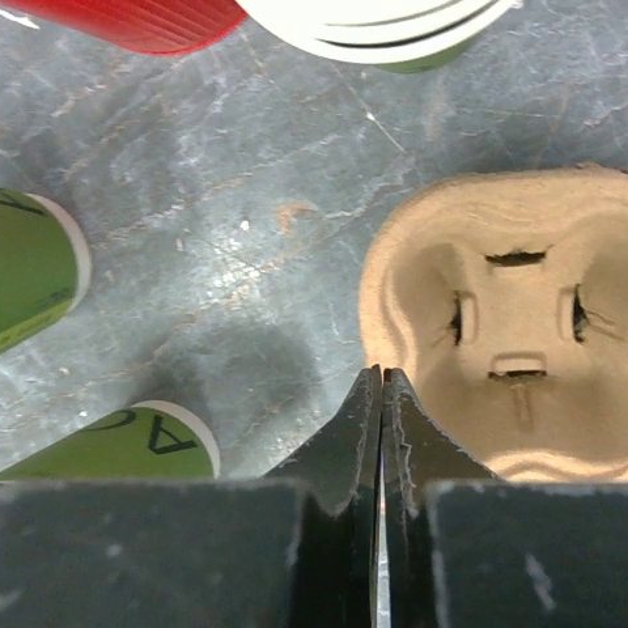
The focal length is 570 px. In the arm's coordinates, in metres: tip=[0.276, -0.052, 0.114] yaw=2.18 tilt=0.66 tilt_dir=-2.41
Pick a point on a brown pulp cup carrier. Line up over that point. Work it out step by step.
Brown pulp cup carrier: at (616, 332)
Going straight down, the gripper lands at: (390, 352)
Gap right in the image ≈ 0.074 m
Gap up in the image ≈ 0.002 m
Image right, in the arm's axes = (cos(yaw), sin(yaw)) = (cos(2.18), sin(2.18)) = (-0.572, 0.820)
Image up, in the arm's axes = (-sin(yaw), cos(yaw)) = (-0.820, -0.572)
Move = gap right * image right + gap up * image up = 0.074 * (-0.572, 0.820) + 0.002 * (-0.820, -0.572) = (-0.044, 0.060) m
Target = tip + move = (0.276, -0.052) + (-0.044, 0.060) = (0.232, 0.008) m
Length of the move = sqrt((-0.044)^2 + 0.060^2) = 0.074 m
Already lined up (within 0.02 m)? 0.074 >= 0.02, so no
